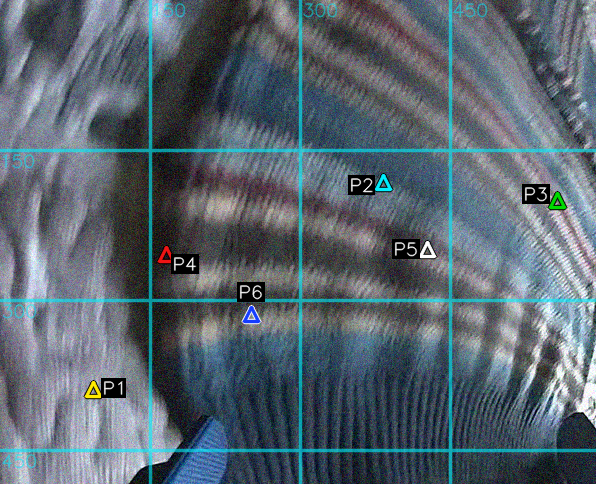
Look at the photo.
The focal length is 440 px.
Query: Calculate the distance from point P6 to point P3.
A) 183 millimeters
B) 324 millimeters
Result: B
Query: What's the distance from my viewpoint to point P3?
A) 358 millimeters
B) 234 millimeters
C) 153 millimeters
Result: A
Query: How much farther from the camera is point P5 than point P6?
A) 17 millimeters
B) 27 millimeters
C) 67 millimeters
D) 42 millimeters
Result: C
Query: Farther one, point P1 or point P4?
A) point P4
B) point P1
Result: A
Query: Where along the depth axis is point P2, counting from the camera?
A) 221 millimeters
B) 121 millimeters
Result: A
